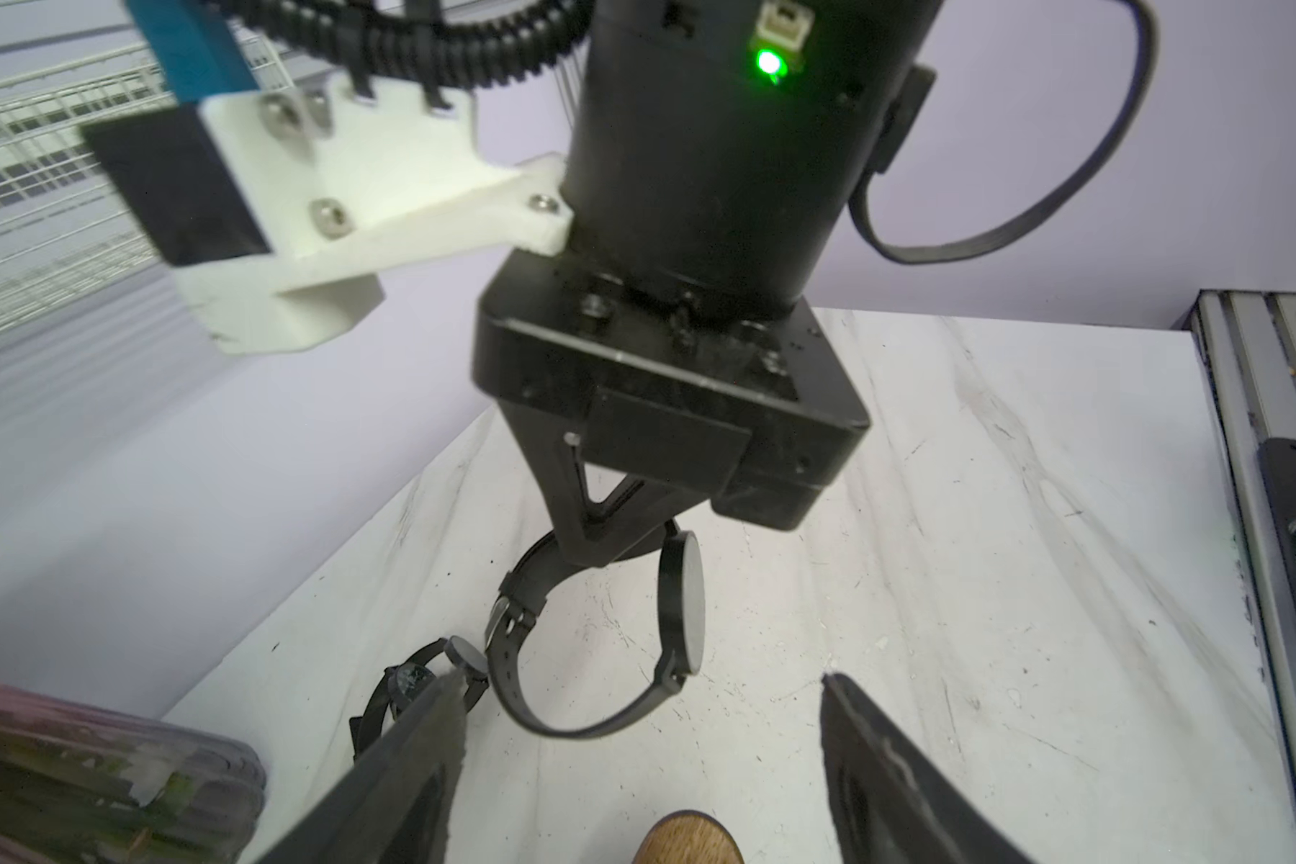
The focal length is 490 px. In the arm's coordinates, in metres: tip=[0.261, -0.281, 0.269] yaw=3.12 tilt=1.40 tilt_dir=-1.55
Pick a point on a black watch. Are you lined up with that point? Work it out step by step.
Black watch: pixel (685, 625)
Going straight down, the gripper lands: below the image
Gap right in the image: about 0.000 m
Gap up in the image: about 0.046 m
Image right, in the arm's axes = (cos(yaw), sin(yaw)) = (cos(3.12), sin(3.12)) = (-1.000, 0.022)
Image up, in the arm's axes = (-sin(yaw), cos(yaw)) = (-0.022, -1.000)
Move = gap right * image right + gap up * image up = 0.000 * (-1.000, 0.022) + 0.046 * (-0.022, -1.000) = (-0.001, -0.046) m
Target = tip + move = (0.261, -0.281) + (-0.001, -0.046) = (0.260, -0.327) m
Length of the move = sqrt((-0.001)^2 + (-0.046)^2) = 0.046 m
Lined up (within 0.02 m)? 0.046 >= 0.02, so no
